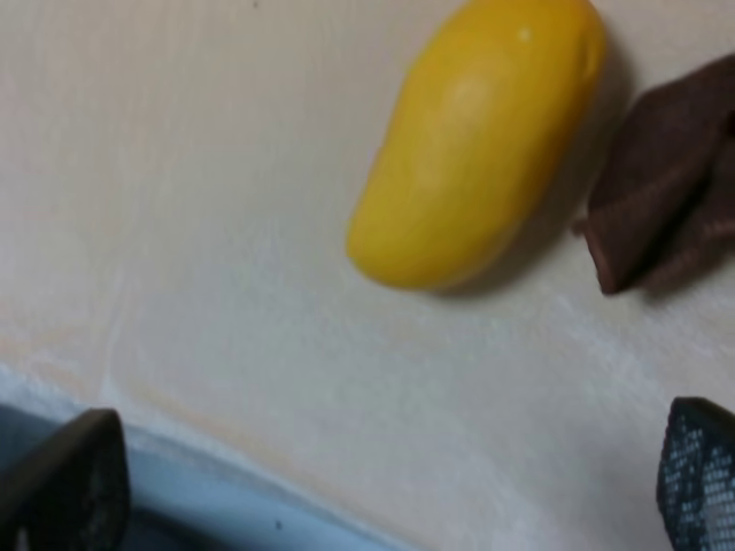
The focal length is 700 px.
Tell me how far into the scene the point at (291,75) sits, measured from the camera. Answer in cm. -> 28.7 centimeters
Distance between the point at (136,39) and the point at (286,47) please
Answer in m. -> 0.067 meters
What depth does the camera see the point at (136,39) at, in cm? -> 29.8 centimeters
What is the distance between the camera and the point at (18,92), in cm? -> 31.6 centimeters
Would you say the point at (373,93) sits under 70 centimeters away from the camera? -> yes
